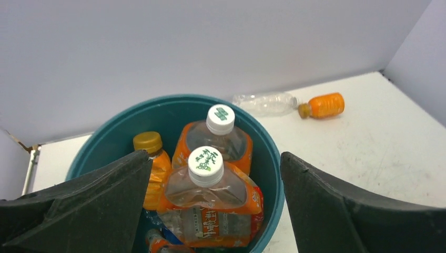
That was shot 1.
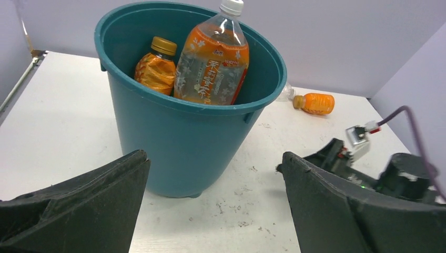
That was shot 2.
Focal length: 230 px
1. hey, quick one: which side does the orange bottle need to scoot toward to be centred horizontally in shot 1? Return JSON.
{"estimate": "left"}
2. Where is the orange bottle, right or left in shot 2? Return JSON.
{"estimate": "right"}
